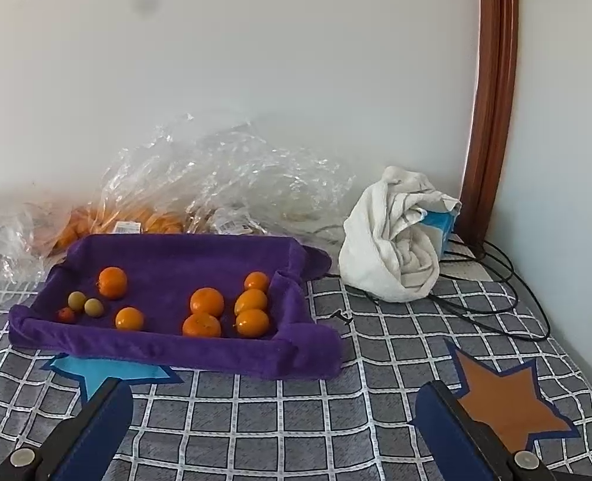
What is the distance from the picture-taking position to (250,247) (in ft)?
1.67

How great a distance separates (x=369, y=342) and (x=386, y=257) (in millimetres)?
107

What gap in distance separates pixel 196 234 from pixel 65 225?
0.24m

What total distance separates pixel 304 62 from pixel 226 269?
14.18 inches

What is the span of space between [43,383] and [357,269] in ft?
1.30

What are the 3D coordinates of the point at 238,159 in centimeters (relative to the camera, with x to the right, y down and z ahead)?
(-9.2, -13.4, 58.3)

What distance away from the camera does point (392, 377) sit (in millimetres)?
340

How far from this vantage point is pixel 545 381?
1.077ft

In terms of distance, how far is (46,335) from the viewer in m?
0.34

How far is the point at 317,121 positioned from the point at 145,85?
0.30 metres

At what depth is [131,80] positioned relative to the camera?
53.4 centimetres

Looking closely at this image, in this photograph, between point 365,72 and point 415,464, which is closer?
point 415,464

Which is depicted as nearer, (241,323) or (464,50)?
(241,323)

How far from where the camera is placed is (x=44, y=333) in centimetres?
34.1

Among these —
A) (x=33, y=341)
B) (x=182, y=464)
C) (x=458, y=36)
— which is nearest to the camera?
(x=182, y=464)

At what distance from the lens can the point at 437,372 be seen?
0.34m

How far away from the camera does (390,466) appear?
0.818 ft

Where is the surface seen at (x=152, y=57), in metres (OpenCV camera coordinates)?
(-0.232, -0.314, 0.521)

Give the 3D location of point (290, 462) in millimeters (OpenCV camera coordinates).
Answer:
(-3, 185, 264)

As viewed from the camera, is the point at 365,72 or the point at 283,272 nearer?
the point at 283,272

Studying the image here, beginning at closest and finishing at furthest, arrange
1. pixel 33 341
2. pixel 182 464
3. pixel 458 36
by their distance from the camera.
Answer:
1. pixel 182 464
2. pixel 33 341
3. pixel 458 36

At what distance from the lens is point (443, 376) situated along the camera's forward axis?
340mm

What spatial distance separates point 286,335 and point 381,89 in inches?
18.05
